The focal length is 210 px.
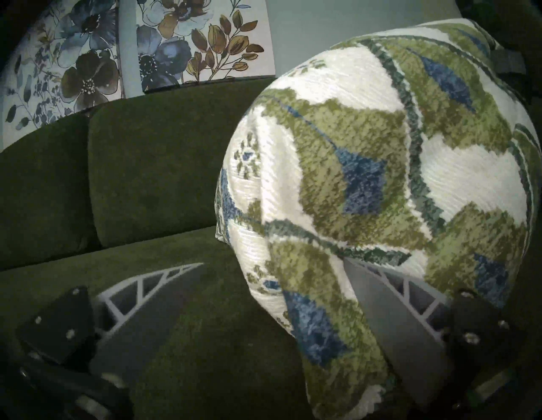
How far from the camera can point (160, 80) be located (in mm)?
816

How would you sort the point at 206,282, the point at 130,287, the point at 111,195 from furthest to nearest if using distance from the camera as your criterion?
the point at 111,195 > the point at 206,282 > the point at 130,287

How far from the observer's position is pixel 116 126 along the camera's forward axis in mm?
528

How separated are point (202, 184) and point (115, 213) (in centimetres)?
25.3

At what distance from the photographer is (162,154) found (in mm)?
530

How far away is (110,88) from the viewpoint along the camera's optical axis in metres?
0.767

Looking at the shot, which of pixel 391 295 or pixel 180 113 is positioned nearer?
pixel 391 295

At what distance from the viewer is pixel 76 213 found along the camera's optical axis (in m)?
0.489

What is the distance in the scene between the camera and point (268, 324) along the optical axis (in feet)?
0.608

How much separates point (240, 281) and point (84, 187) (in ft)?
1.913

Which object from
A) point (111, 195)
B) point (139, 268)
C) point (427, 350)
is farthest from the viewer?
point (111, 195)

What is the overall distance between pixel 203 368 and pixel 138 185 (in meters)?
0.514

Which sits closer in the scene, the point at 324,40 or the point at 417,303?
the point at 417,303

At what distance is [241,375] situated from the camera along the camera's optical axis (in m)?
0.138

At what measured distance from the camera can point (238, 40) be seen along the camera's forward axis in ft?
2.766

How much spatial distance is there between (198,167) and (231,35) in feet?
2.439

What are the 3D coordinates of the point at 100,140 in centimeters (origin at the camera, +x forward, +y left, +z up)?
(52.4, 49.7, 20.7)

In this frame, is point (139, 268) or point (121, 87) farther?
point (121, 87)

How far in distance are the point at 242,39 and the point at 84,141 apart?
790 mm

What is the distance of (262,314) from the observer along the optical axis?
0.648ft

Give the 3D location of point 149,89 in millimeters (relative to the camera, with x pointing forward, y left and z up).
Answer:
(814, 536, 539)

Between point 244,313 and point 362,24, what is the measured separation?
1499 millimetres

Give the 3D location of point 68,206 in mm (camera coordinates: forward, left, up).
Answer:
(476, 559, 11)
